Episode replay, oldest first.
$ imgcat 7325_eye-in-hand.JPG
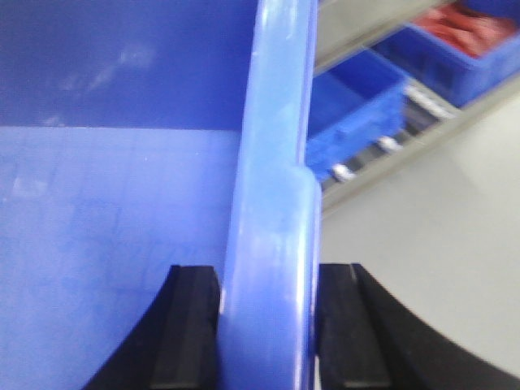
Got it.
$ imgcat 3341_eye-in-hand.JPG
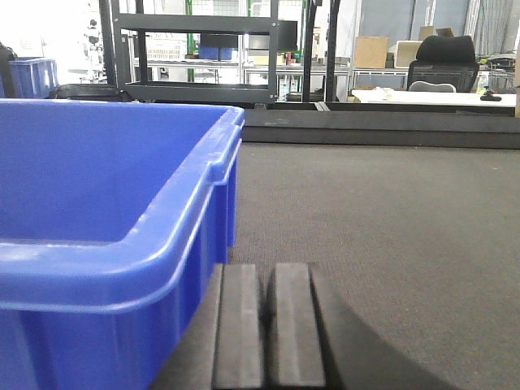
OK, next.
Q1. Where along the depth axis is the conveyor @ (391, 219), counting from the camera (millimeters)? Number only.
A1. 574

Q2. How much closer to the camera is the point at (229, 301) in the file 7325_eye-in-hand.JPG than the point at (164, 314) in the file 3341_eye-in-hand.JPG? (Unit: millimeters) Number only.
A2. 43

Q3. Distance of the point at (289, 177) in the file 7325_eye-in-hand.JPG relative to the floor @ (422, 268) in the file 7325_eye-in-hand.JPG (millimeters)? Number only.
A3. 1200

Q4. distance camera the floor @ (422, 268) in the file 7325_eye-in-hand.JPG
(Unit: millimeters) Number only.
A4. 1191

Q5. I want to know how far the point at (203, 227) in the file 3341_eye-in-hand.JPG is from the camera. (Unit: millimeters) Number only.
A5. 213

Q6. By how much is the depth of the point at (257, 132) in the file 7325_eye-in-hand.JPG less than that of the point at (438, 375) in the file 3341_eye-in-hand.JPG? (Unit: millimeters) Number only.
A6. 187

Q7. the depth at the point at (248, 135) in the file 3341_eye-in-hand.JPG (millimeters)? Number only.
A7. 994

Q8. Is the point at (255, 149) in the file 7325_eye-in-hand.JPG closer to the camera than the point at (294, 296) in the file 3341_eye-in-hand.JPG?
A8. no

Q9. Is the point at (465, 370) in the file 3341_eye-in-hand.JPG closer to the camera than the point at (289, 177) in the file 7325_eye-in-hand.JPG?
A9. no

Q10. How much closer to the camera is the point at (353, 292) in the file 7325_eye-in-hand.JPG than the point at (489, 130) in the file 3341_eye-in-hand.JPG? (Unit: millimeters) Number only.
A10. 892

